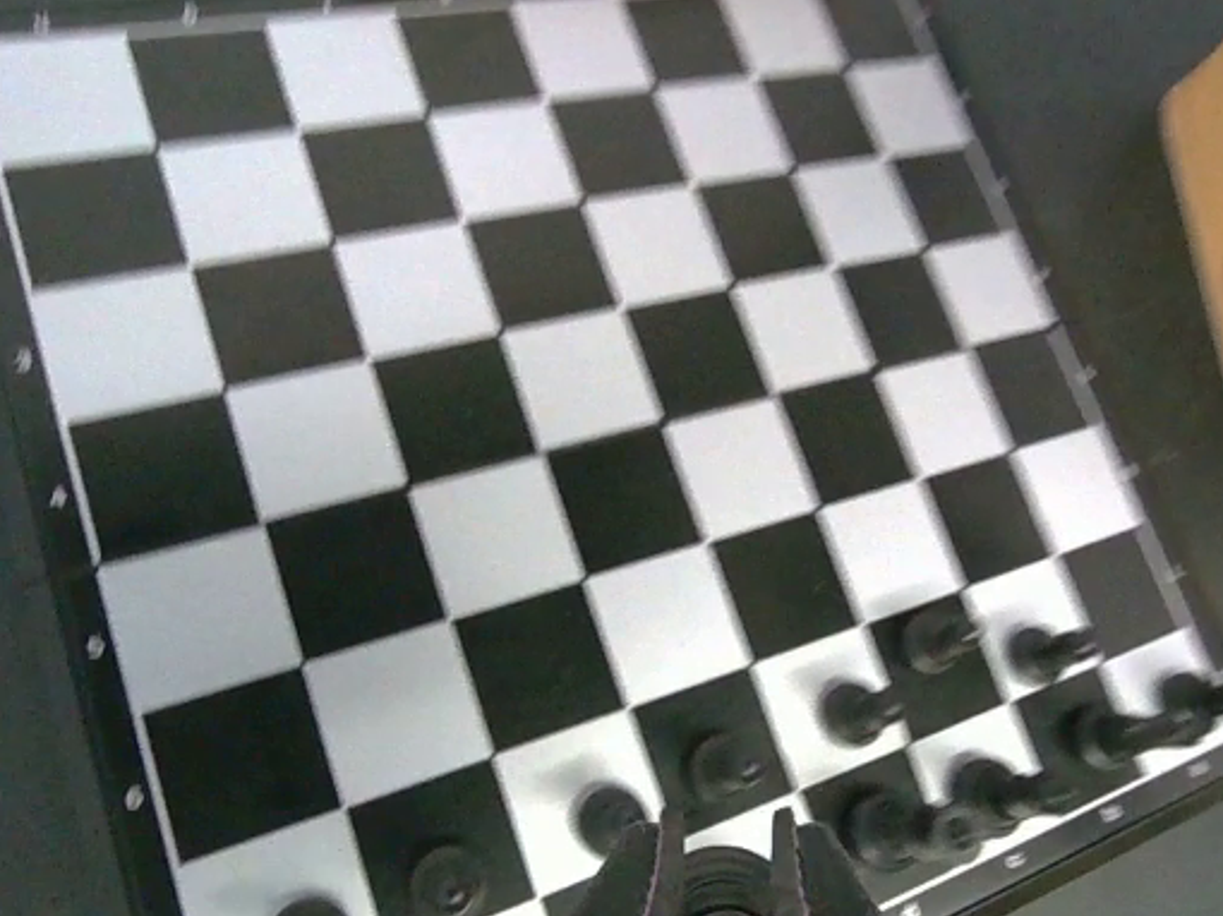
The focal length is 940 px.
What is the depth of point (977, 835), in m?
0.189
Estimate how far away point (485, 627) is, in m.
0.210
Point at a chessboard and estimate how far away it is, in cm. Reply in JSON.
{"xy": [547, 387], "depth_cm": 22.9}
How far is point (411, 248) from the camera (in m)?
0.229
